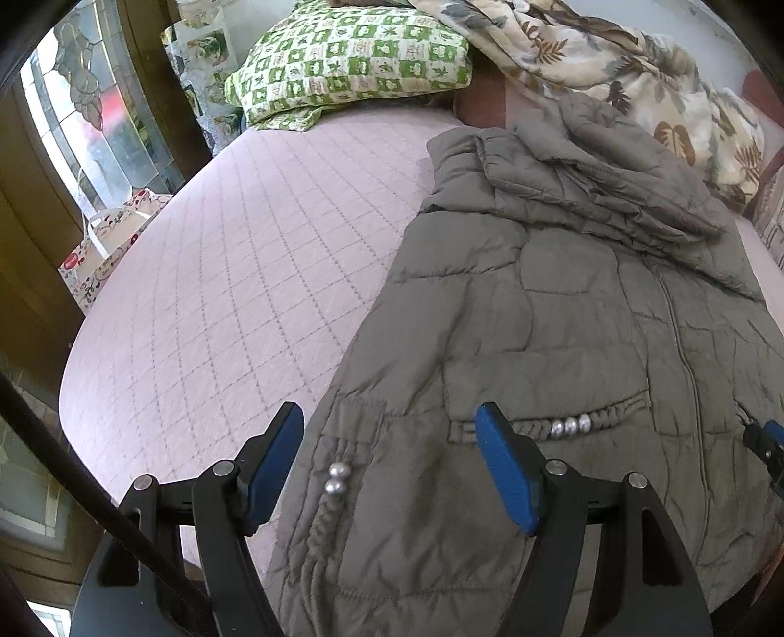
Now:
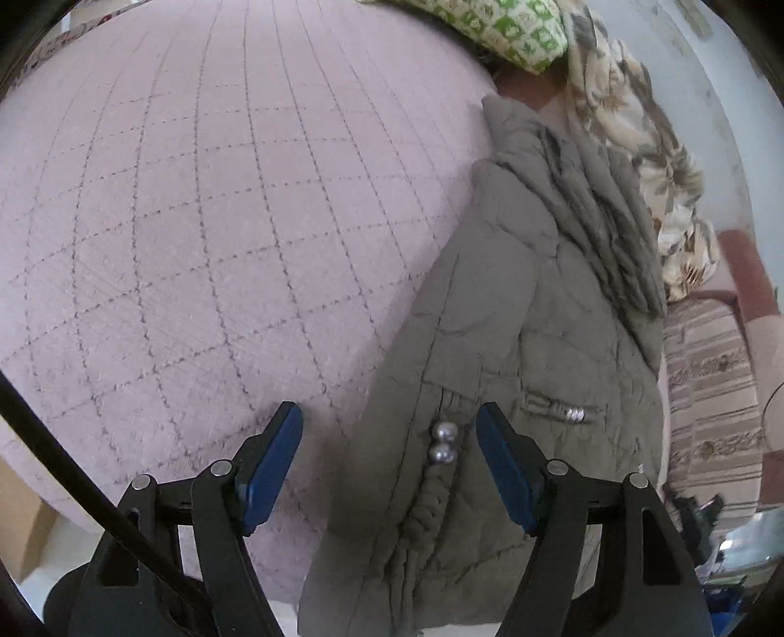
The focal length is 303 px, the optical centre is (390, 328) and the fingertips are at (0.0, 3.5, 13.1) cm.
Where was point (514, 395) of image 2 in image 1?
[424, 431]
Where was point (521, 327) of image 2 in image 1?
[434, 362]
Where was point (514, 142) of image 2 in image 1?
[439, 178]
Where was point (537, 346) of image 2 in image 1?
[459, 374]
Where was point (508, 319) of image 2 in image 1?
[409, 363]
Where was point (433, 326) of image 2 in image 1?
[335, 392]
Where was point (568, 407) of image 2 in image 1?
[553, 422]
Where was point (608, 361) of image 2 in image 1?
[645, 332]
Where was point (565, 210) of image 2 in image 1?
[516, 205]
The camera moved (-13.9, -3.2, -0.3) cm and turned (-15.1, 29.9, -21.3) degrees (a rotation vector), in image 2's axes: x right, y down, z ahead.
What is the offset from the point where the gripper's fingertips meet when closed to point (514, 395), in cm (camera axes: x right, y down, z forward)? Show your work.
In image 1: (424, 431)
Lens distortion: small
With the camera's turn undone = (424, 431) rotated by (15.1, -29.9, 21.3) degrees = (235, 328)
Disparity in x = 235 − 514 = -279 px
Pixels from centre = 235 − 390 = -155 px
Depth = (focal length × move right − pixels from centre × move ahead) / disparity = (303 × (-13.9) − (-155) × (-0.3)) / (-279) = (-4211.7 − 46.5) / (-279) = -4258.2 / (-279) = 15.3 cm
Right of the camera ≈ 6.8 cm
Down from the camera ≈ 3.6 cm
Offset = (right, down, depth) − fingertips = (6.8, 3.6, 15.3) − (0.0, 3.5, 13.1) = (6.8, 0.1, 2.2) cm
Would the fingertips close on that exact spot? no
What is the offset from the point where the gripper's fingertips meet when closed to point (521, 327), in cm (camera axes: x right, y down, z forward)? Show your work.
In image 1: (434, 362)
Lens distortion: small
With the camera's turn undone = (434, 362) rotated by (15.1, -29.9, 21.3) degrees = (272, 264)
Disparity in x = 272 − 521 = -249 px
Pixels from centre = 272 − 390 = -118 px
Depth = (focal length × move right − pixels from centre × move ahead) / disparity = (303 × (-13.9) − (-118) × (-0.3)) / (-249) = (-4211.7 − 35.4) / (-249) = -4247.1 / (-249) = 17.1 cm
Right of the camera ≈ 8.0 cm
Down from the camera ≈ -0.1 cm
Offset = (right, down, depth) − fingertips = (8.0, -0.1, 17.1) − (0.0, 3.5, 13.1) = (8.0, -3.6, 4.0) cm
Would the fingertips close on that exact spot? no
